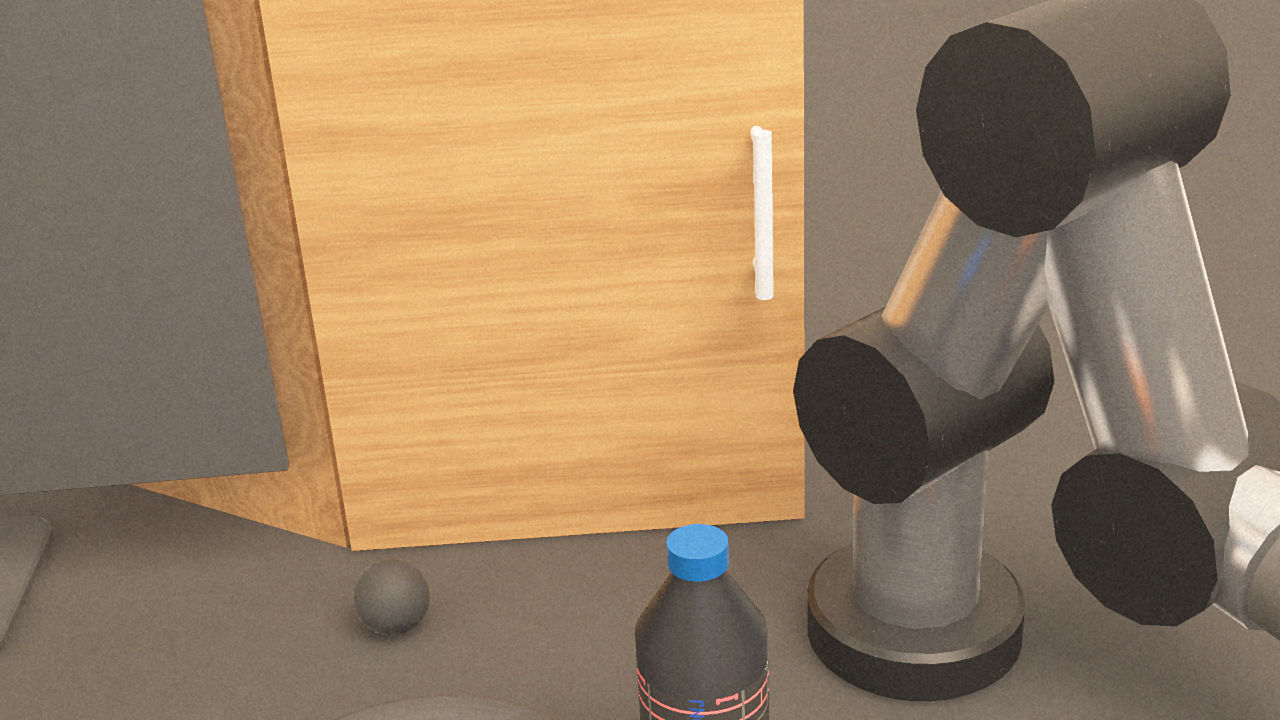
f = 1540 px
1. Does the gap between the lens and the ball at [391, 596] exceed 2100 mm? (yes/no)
no
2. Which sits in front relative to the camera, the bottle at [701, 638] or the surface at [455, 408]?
bottle at [701, 638]
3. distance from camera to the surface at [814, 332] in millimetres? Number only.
1326
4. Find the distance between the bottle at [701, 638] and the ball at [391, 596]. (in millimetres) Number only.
278
